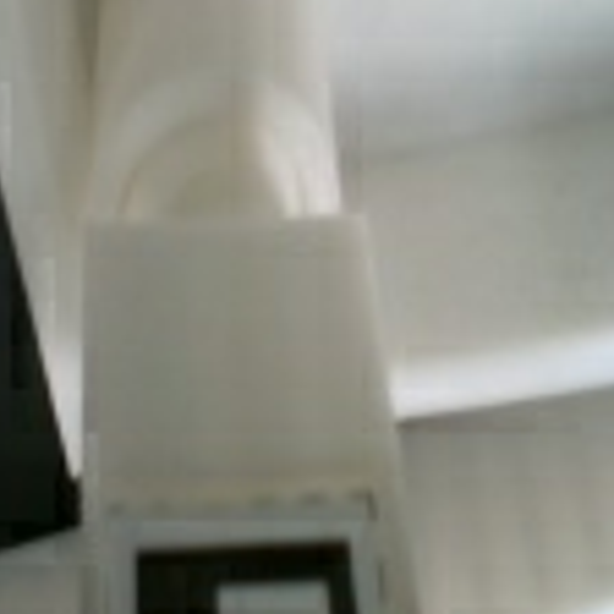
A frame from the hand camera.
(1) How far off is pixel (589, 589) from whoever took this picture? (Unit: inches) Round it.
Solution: 6 in
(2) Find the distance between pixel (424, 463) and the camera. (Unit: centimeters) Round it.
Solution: 18 cm
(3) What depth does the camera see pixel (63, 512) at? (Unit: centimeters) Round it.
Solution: 19 cm
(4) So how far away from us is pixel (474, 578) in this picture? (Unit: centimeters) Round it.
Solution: 17 cm
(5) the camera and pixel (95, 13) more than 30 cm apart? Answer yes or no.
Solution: no
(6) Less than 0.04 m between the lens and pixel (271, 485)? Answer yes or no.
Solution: no
